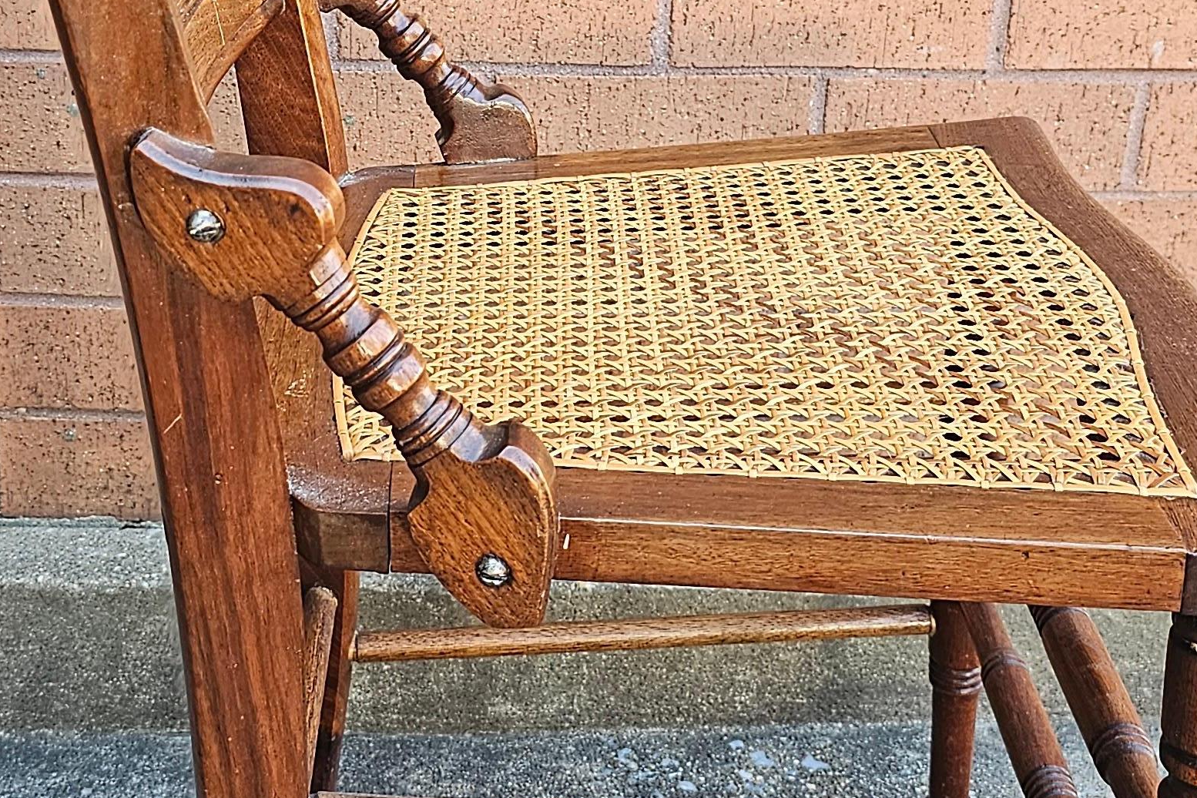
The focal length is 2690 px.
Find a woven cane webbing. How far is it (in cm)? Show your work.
Position in the image: (776, 325)
Edges: (357, 269), (1139, 368)
Span in the image = sqrt((1139 - 357)^2 + (368 - 269)^2) = 788 px
True span ≈ 30.1 cm
Distance from the camera = focal length * true span / span in the image = 2690 * 30.1 / 788 = 102.8 cm
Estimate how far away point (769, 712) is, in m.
1.48
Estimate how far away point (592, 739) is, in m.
1.48
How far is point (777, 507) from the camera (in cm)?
90.5
